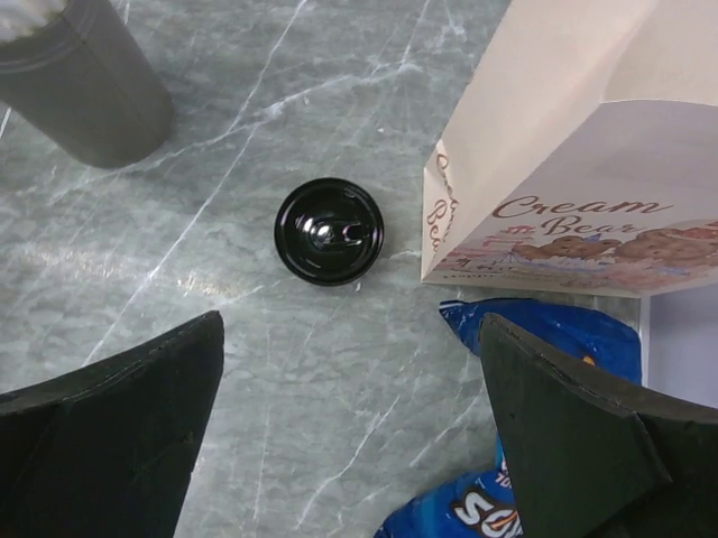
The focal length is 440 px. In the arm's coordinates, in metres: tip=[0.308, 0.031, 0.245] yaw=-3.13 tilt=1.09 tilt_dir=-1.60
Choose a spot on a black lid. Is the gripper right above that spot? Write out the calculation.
Black lid: pixel (330, 223)
Going straight down, the gripper lands at: (344, 345)
Offset right in the picture ≈ -0.013 m
Offset up in the picture ≈ 0.102 m
Picture right, in the arm's axes = (cos(yaw), sin(yaw)) = (cos(-3.13), sin(-3.13)) = (-1.000, -0.012)
Picture up, in the arm's axes = (-sin(yaw), cos(yaw)) = (0.012, -1.000)
Move = offset right · picture right + offset up · picture up = -0.013 · (-1.000, -0.012) + 0.102 · (0.012, -1.000) = (0.014, -0.102) m
Goal = tip + move = (0.308, 0.031) + (0.014, -0.102) = (0.322, -0.071) m
Length of the move = √(0.014² + (-0.102)²) = 0.103 m
Lined up (within 0.02 m)? 0.103 ≥ 0.02, so no
